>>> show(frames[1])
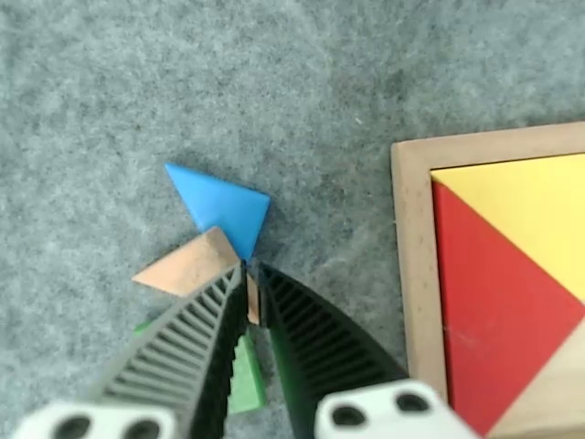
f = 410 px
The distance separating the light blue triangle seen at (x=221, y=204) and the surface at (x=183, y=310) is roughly four centimetres.
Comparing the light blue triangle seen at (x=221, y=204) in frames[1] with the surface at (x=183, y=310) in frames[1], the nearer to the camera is the surface at (x=183, y=310) in frames[1].
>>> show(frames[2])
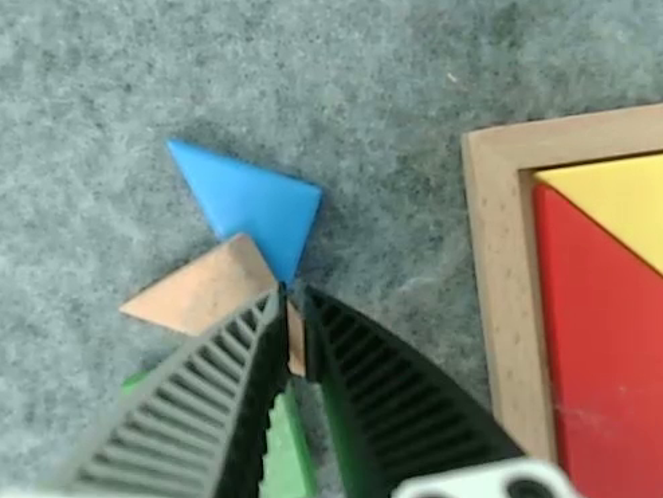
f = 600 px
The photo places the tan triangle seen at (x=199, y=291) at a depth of thirteen centimetres.
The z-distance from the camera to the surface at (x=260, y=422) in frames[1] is fifteen centimetres.
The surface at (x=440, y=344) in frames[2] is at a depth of fourteen centimetres.
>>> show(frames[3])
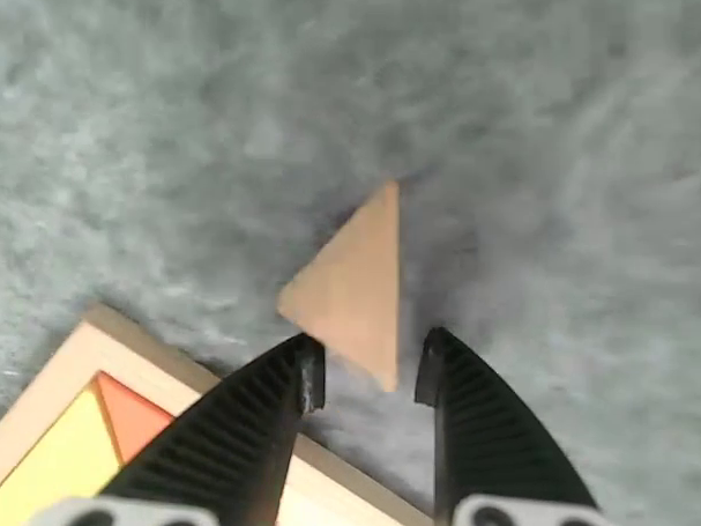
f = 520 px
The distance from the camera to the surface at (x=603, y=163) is ten centimetres.
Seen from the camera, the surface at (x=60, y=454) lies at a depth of thirteen centimetres.
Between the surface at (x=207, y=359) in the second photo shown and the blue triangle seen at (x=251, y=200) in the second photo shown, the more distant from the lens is the blue triangle seen at (x=251, y=200) in the second photo shown.
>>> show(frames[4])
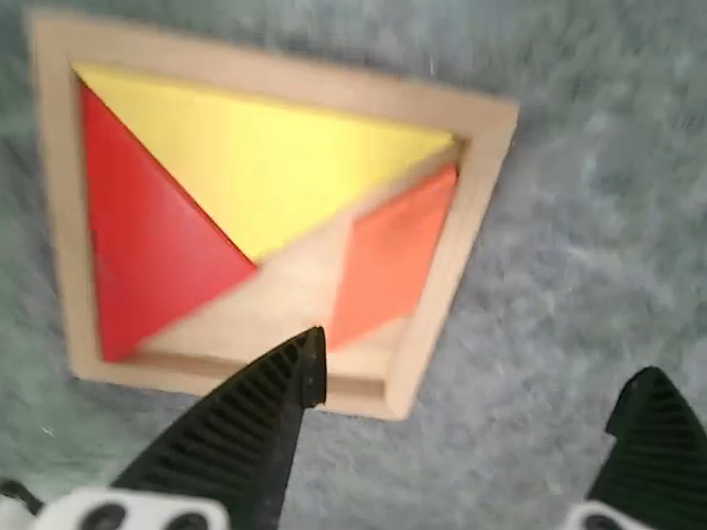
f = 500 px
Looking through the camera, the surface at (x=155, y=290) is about sixteen centimetres away.
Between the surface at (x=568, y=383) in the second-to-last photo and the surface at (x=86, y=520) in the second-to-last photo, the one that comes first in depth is the surface at (x=86, y=520) in the second-to-last photo.
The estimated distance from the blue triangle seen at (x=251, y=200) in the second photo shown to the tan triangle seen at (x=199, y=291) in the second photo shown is two centimetres.
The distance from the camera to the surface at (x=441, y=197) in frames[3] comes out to eleven centimetres.
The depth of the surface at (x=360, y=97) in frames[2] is fourteen centimetres.
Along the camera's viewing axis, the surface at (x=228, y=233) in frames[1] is thirteen centimetres out.
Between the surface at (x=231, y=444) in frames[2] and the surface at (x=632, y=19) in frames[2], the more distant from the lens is the surface at (x=632, y=19) in frames[2].
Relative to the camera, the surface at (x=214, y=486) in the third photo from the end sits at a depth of eight centimetres.
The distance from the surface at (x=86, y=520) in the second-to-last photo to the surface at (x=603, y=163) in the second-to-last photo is eleven centimetres.
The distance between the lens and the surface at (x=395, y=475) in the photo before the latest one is fifteen centimetres.
